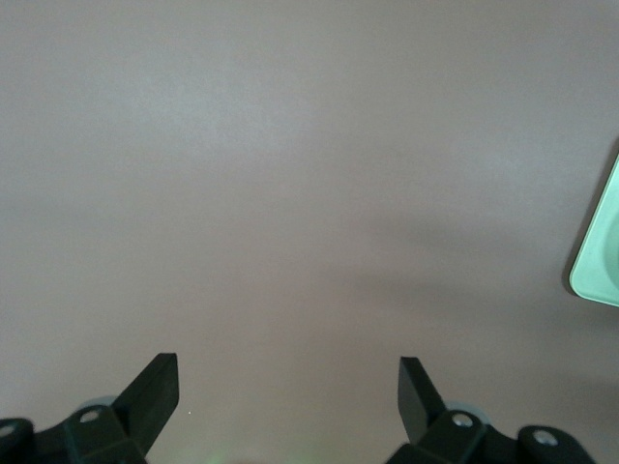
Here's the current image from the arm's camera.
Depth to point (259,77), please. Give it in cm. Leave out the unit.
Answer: 55
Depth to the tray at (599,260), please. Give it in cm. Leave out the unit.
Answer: 57
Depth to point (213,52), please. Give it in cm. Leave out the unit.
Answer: 55
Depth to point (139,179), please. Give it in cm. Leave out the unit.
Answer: 59
